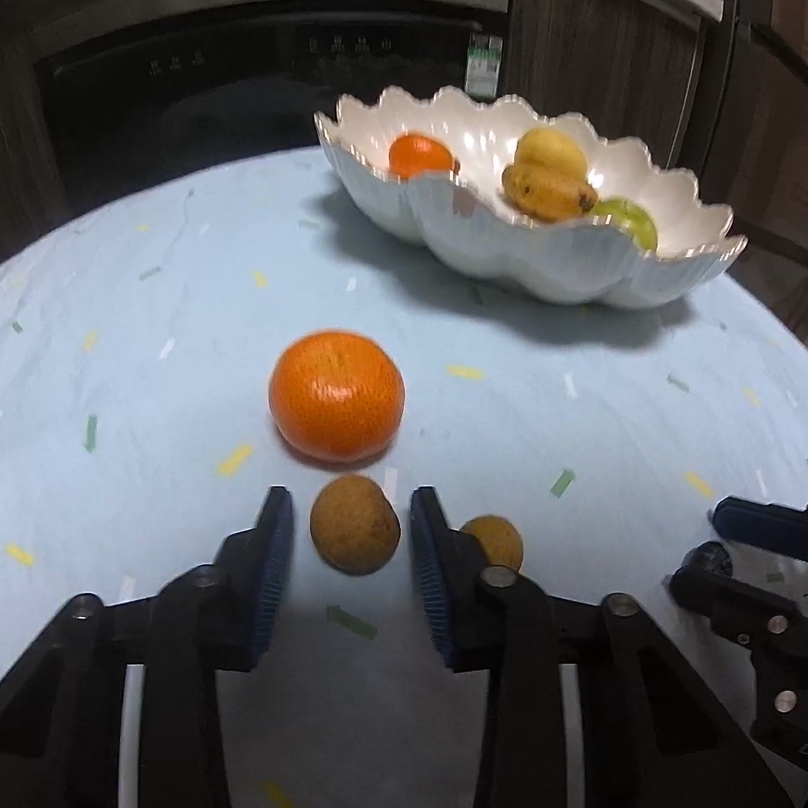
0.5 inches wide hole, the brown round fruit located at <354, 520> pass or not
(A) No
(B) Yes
A
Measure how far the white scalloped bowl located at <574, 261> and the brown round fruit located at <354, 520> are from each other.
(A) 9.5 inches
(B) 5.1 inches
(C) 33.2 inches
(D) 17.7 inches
B
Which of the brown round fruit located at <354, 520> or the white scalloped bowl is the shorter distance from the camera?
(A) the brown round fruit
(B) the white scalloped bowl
A
